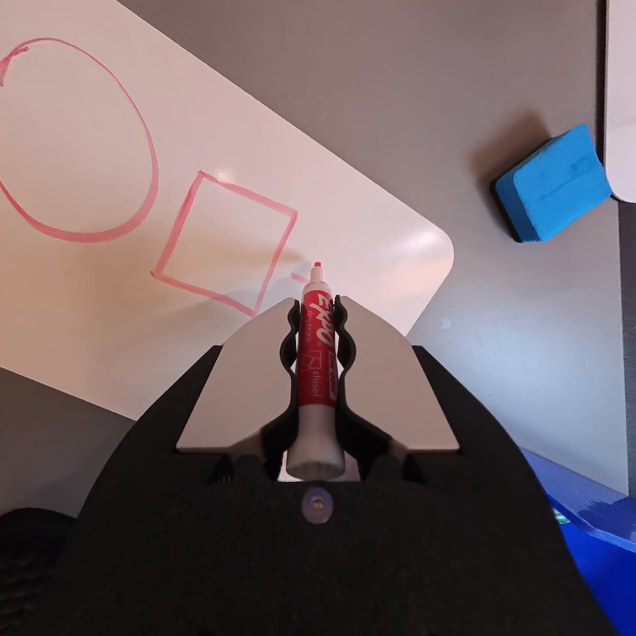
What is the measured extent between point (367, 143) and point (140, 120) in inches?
5.26

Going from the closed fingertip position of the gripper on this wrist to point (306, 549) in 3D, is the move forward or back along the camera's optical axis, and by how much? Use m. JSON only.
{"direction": "back", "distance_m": 0.100}

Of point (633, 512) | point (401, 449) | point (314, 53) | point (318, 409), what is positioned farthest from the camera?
point (633, 512)

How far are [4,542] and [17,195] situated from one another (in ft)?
0.815

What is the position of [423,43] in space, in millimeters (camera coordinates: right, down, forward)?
(61, -160, 155)

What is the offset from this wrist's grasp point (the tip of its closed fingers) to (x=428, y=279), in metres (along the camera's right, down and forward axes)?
(0.079, -0.019, 0.046)

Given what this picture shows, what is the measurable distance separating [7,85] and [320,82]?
17.0 cm

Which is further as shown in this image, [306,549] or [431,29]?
[431,29]

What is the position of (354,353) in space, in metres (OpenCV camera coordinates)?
(0.013, 0.012, 0.091)

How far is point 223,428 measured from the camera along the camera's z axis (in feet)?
0.221

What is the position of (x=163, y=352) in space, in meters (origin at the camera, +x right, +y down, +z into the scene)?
(-0.110, 0.024, 0.189)

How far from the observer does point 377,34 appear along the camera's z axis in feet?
0.499

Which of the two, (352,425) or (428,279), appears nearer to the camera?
(352,425)

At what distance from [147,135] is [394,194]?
0.501 feet

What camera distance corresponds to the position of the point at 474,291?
0.196 metres

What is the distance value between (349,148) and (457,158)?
0.071m

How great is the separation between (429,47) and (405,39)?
0.015 meters

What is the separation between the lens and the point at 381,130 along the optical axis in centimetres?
16.5

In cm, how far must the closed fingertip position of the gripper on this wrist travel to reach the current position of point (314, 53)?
14.3

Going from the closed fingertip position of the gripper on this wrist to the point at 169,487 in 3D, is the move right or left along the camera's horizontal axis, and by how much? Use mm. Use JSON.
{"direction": "left", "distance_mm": 31}

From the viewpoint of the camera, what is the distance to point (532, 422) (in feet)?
0.756

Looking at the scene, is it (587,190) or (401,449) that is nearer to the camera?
(401,449)

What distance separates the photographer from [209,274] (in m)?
0.178

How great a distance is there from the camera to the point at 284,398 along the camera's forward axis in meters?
0.075

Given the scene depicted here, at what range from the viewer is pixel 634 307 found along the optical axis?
20.9cm

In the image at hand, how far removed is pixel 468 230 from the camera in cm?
18.4

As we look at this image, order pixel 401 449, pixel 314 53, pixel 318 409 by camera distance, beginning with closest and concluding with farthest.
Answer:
pixel 401 449 → pixel 318 409 → pixel 314 53
